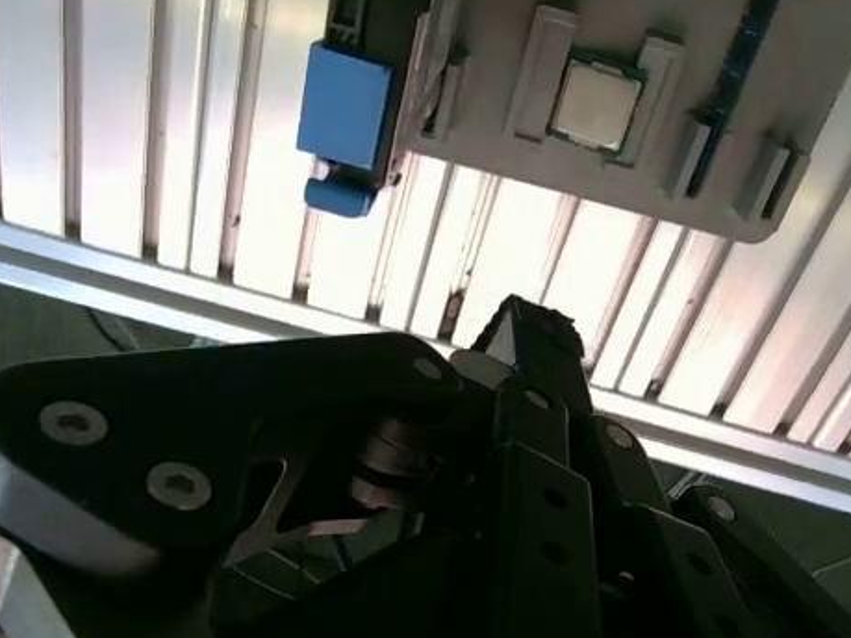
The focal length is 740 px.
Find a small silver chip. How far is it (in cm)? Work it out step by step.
Pixel: (599, 97)
Edges: (560, 95), (631, 117)
Apparent size = sqrt((631 - 560)**2 + (117 - 95)**2) = 74 px
Physical size ~ 3.2 cm
Depth = focal length * physical size / apparent size = 740 * 3.2 / 74 = 32.0 cm
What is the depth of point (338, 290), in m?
0.39
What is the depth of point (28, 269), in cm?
38.7
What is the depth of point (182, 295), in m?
0.40
